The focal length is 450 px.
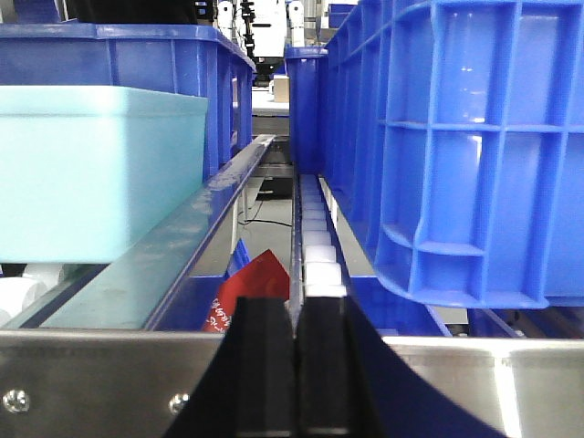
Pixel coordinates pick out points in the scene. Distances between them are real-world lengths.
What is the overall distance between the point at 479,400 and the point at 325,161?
46.7cm

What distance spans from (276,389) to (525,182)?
0.595 feet

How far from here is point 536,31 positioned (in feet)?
0.644

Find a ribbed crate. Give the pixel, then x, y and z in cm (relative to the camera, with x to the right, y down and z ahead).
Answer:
(456, 147), at (7.7, -2.6, 21.0)

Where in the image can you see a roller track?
(315, 237)

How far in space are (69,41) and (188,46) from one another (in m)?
0.116

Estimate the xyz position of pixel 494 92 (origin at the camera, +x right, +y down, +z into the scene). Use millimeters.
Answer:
(90, -50, 202)

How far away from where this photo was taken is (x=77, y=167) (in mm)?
262

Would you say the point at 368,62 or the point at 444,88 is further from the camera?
the point at 368,62

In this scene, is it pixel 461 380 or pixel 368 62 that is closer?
pixel 461 380

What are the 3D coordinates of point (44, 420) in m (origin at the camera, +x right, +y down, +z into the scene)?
(-0.087, 0.076, 0.160)

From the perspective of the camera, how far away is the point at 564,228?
0.221m

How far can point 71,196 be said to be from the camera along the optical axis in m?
0.266

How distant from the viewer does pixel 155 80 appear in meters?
0.467

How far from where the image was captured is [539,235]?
8.42 inches

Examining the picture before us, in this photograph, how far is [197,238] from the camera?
0.310m

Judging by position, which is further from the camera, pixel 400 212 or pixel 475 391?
pixel 400 212

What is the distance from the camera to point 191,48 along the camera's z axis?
1.505 feet

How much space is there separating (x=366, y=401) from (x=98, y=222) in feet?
0.779
